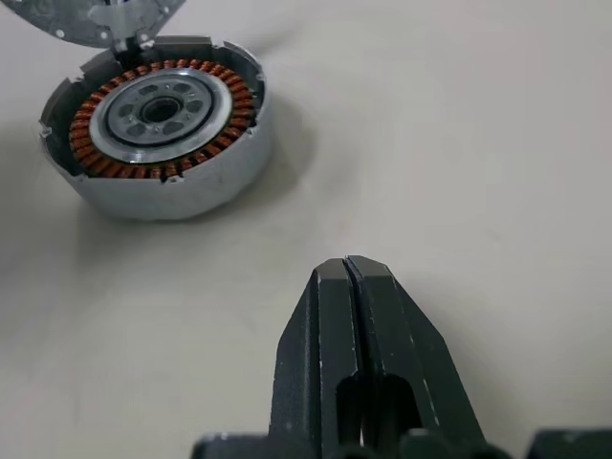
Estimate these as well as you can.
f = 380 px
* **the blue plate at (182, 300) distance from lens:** not visible
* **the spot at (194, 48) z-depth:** 18 cm
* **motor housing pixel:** (157, 125)
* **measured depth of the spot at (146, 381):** 12 cm
